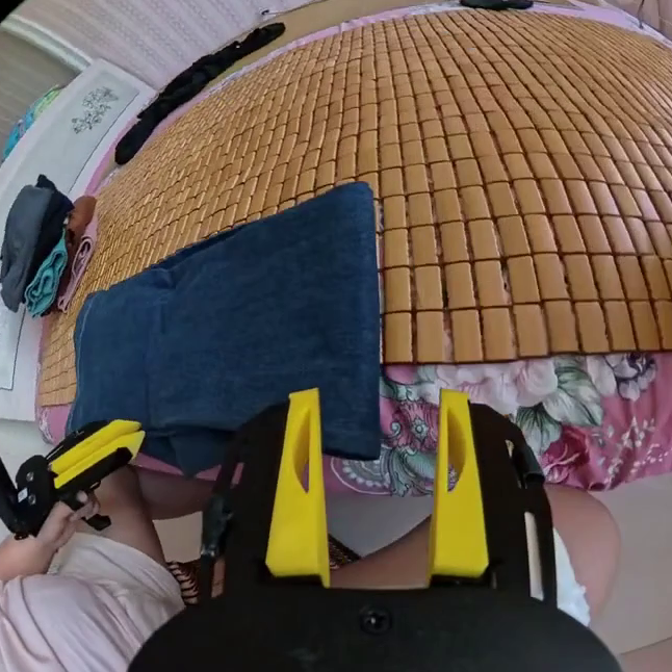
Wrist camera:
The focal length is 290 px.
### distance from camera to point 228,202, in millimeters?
426 mm

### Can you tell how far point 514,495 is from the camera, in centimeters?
6.0 cm

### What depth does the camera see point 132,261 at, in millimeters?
536 mm

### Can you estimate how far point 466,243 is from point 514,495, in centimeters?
23.0 cm

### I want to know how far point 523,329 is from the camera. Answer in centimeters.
19.9 cm

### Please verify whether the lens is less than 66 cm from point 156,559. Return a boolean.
true

